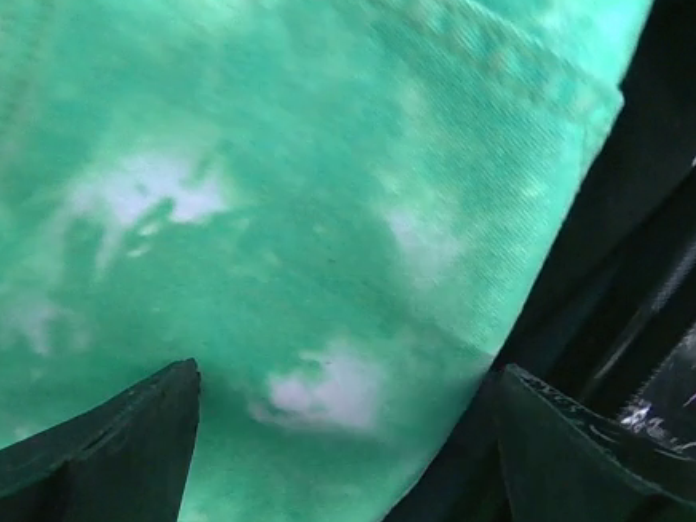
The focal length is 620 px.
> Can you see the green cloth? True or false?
true
